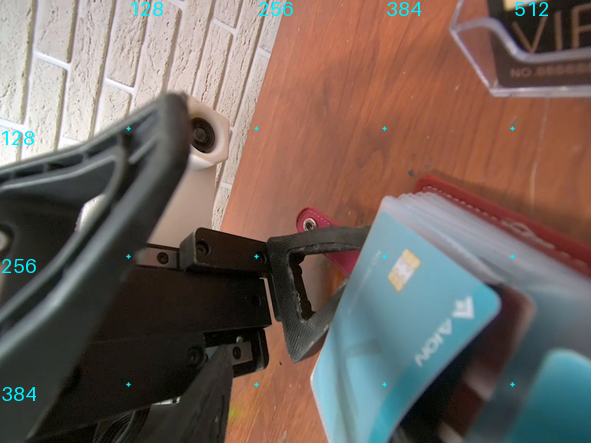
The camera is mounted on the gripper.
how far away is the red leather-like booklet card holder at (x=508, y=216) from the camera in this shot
about 3.2 inches
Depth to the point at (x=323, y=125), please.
about 8.0 inches
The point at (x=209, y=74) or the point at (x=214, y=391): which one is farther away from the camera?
the point at (x=209, y=74)
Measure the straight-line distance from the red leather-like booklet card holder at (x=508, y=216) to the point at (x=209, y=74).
about 20.7 inches
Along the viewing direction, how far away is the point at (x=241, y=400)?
about 9.0 inches
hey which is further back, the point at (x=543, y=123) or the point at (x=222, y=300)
the point at (x=222, y=300)
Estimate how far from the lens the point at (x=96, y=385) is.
about 2.9 inches
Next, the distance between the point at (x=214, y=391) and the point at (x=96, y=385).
about 1.4 inches
